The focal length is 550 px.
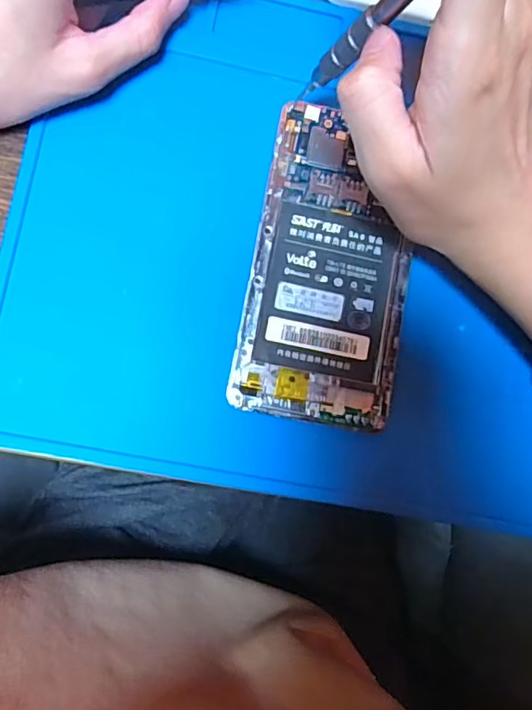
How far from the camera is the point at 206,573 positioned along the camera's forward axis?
0.407 metres

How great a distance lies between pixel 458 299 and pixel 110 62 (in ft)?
0.604

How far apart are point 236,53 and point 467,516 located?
0.786ft

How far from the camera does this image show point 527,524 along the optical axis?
26.0cm

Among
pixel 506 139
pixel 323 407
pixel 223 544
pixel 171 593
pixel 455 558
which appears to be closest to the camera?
pixel 506 139

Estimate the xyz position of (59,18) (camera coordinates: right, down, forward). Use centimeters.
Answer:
(-7.8, -12.7, 20.3)

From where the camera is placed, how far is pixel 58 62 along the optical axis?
0.212 m

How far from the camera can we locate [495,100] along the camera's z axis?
17.4 centimetres

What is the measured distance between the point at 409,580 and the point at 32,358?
0.474m

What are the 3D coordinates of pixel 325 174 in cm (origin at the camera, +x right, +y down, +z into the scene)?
(2.6, -8.1, 24.7)

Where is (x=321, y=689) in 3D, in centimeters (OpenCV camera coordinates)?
(3.5, 21.2, 35.6)

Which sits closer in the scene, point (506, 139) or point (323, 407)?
point (506, 139)

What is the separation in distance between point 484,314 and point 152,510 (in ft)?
0.977

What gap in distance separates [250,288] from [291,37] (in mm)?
123

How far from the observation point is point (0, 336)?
0.230 metres

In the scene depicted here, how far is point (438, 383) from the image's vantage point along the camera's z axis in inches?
10.07

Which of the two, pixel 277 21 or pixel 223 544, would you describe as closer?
pixel 277 21

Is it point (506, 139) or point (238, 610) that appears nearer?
point (506, 139)

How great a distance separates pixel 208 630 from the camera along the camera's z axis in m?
0.372

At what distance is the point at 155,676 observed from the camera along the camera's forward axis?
12.71 inches

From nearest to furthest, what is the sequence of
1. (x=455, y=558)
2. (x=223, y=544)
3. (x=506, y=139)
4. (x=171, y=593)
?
1. (x=506, y=139)
2. (x=171, y=593)
3. (x=223, y=544)
4. (x=455, y=558)

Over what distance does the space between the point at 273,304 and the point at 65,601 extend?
210 millimetres

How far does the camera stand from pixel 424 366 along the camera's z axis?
0.835ft
